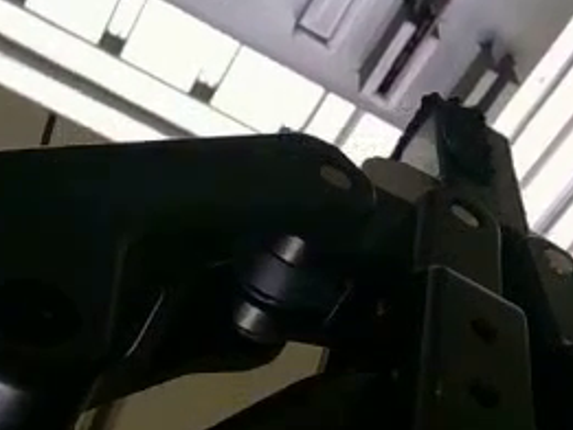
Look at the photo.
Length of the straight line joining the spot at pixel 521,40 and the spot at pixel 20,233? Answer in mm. Around 278 mm.
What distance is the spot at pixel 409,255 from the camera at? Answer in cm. The camera is 11.2 cm from the spot at pixel 409,255.
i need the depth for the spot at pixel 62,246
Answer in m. It's 0.084 m away.
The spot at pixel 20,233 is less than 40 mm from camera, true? No.
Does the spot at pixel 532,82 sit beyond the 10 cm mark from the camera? Yes.
